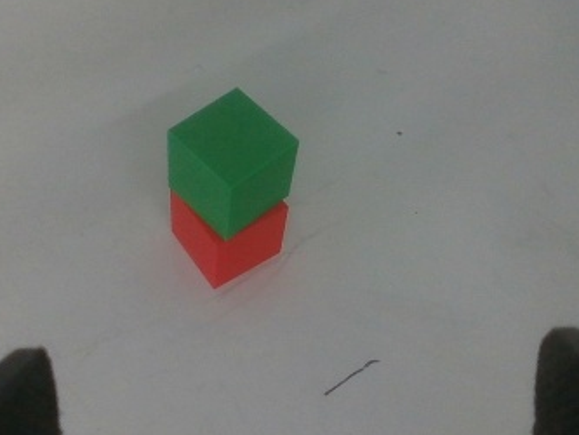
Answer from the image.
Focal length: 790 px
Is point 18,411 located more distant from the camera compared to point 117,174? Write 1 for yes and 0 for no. 0
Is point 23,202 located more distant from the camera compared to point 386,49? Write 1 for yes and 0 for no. 0
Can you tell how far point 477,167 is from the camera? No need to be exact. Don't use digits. fifty-six centimetres
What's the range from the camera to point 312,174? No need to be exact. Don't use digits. fifty-four centimetres
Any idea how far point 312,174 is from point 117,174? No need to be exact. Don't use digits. thirteen centimetres
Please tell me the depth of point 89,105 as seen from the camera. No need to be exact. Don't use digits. fifty-seven centimetres
